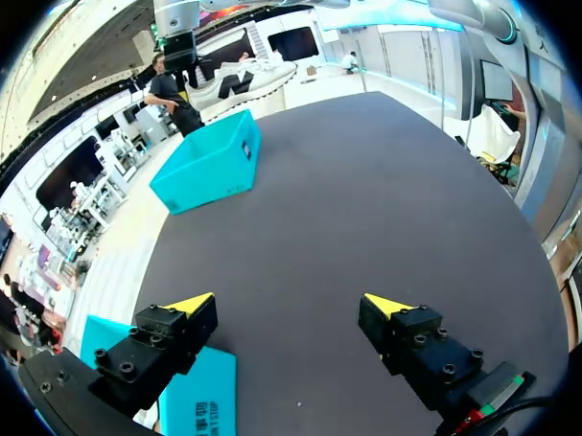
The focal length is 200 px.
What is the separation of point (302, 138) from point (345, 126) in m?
0.159

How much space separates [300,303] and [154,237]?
7.647 ft

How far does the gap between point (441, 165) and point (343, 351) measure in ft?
1.544

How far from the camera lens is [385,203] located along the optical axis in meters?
0.375

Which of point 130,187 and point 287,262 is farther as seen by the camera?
point 130,187

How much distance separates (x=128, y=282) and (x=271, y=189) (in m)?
2.182

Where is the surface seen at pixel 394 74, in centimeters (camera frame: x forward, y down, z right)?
(338.8, -336.2, 241.7)

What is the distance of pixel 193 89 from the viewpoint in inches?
15.21

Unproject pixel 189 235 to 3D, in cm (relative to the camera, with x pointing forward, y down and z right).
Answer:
(49.5, 4.6, -27.2)

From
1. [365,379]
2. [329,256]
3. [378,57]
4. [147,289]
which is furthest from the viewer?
[378,57]

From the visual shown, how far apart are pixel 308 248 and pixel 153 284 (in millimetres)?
400

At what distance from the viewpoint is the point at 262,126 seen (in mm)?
892

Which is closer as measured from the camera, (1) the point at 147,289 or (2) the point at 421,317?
(2) the point at 421,317

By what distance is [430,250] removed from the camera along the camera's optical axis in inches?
10.97

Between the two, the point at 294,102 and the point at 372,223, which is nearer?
the point at 372,223

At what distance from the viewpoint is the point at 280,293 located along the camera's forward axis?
317 mm

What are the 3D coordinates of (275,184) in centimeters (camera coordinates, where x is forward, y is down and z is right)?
(52.5, -8.8, -4.0)

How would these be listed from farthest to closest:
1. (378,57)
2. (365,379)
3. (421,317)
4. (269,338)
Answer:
1. (378,57)
2. (269,338)
3. (365,379)
4. (421,317)

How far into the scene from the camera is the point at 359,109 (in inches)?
28.82

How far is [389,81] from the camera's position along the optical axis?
3.543 meters

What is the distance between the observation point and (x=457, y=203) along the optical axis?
0.314 m

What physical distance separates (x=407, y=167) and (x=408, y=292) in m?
0.311

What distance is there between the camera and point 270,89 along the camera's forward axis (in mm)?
421
